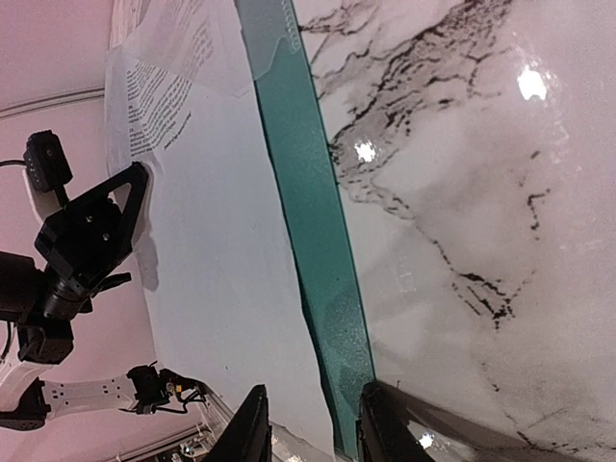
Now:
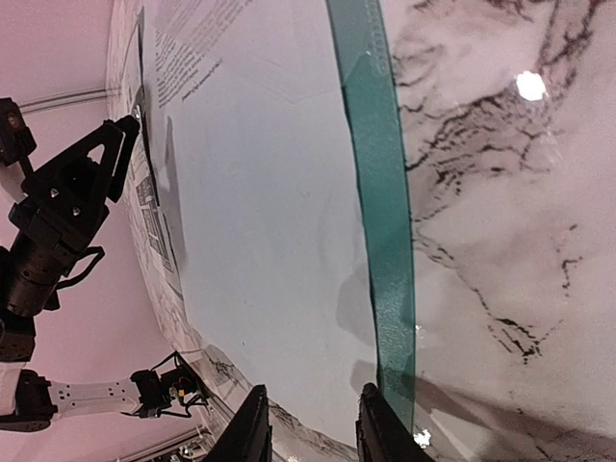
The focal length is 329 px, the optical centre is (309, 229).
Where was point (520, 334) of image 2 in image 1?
[487, 291]
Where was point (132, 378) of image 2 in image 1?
[128, 375]
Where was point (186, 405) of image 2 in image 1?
[184, 401]
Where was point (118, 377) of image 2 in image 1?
[114, 374]
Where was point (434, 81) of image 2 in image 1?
[378, 22]
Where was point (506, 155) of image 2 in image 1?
[453, 84]
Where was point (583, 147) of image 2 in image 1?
[535, 62]
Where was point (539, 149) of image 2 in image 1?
[487, 72]
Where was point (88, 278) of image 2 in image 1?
hidden
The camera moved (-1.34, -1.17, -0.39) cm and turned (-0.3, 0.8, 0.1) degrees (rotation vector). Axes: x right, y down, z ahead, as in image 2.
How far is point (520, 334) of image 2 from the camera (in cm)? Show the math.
In image 1: (487, 291)
Lens distortion: too large to triangulate
Depth ≈ 6.0 cm
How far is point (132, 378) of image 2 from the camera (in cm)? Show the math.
In image 1: (128, 375)
Lens distortion: too large to triangulate
Depth ≈ 55.5 cm
